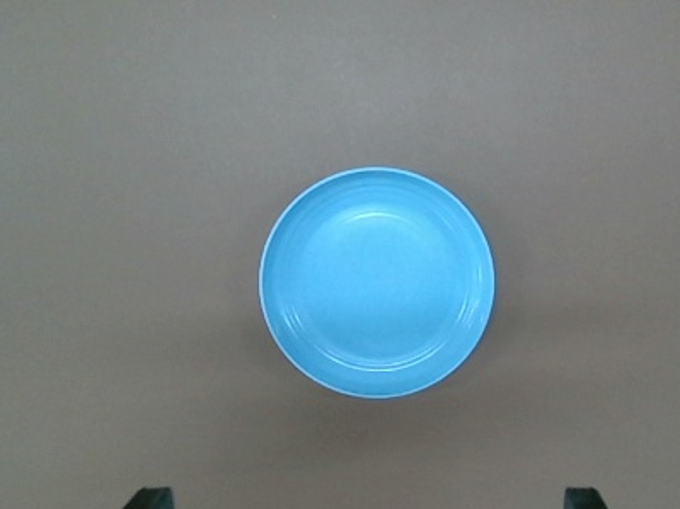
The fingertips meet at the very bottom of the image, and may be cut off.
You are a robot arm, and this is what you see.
What's the forward offset of the blue plate at (375, 269) from the fingertips along the tool axis?
Around 41.4 centimeters
In the camera on the hand, the blue plate at (375, 269) is how much up or down from the gripper center line?
1.1 centimeters up
